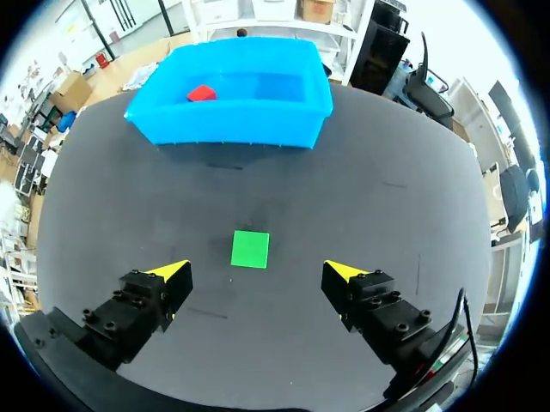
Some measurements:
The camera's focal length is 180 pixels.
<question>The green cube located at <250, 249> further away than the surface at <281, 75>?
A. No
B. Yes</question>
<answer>A</answer>
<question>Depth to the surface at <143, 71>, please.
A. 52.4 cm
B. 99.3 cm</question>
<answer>B</answer>
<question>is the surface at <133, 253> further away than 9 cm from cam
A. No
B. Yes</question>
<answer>B</answer>
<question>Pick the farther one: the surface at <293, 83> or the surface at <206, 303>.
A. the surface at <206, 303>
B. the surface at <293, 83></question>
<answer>B</answer>
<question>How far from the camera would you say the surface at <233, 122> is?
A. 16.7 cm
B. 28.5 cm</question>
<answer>A</answer>
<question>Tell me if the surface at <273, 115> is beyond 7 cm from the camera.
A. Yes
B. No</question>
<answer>A</answer>
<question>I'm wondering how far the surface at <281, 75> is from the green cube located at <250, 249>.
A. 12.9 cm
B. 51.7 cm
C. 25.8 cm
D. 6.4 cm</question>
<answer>C</answer>
